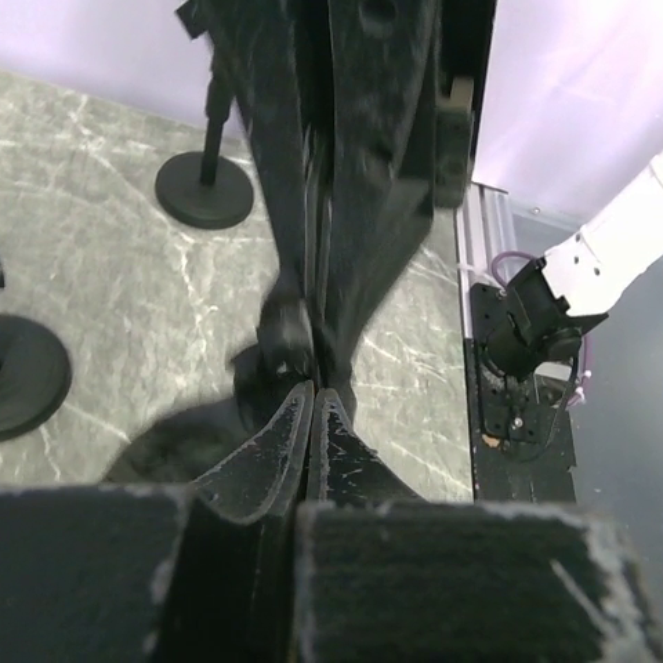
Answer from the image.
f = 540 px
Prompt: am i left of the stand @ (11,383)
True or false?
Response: false

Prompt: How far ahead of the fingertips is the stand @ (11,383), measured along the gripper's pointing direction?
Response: 161mm

